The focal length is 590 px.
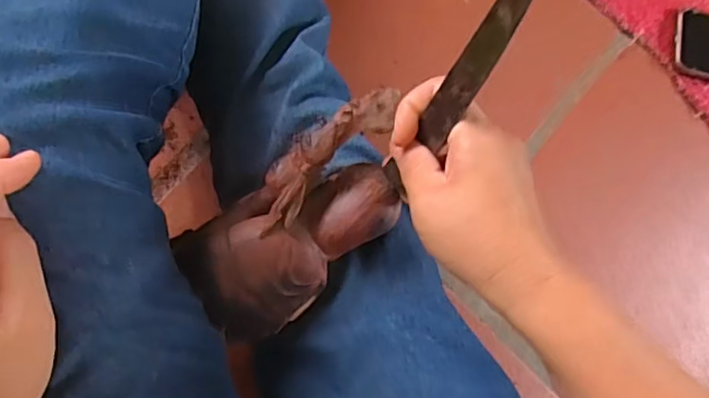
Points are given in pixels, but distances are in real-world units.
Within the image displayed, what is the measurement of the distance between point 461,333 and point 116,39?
289mm

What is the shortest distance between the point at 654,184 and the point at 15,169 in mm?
665

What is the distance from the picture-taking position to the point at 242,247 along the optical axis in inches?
14.02

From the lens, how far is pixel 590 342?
282 mm

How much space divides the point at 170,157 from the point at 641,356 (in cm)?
40.6

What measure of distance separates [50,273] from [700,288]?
699 mm

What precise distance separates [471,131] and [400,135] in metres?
0.044

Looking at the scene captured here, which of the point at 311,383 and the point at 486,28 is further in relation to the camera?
the point at 311,383

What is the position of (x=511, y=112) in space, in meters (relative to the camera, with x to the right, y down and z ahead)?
(0.166, -0.091, 0.663)

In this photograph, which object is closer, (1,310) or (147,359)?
(1,310)

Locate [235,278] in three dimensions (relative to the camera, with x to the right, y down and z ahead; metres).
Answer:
(-0.074, 0.049, 0.359)

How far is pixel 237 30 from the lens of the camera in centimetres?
45.6

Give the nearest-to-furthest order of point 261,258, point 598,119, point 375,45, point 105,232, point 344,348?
point 105,232 → point 261,258 → point 344,348 → point 375,45 → point 598,119

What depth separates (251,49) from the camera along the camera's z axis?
44.5 cm

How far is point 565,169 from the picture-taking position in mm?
671

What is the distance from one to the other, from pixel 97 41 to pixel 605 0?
1.941 ft

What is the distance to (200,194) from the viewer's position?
54.0cm

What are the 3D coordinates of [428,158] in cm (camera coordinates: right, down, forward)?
(3.9, -2.1, 33.2)

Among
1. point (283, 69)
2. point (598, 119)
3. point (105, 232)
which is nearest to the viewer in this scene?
point (105, 232)

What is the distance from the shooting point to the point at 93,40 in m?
0.305

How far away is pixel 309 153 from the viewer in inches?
13.88

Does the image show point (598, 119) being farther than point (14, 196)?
Yes

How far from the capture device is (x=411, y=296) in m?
0.410
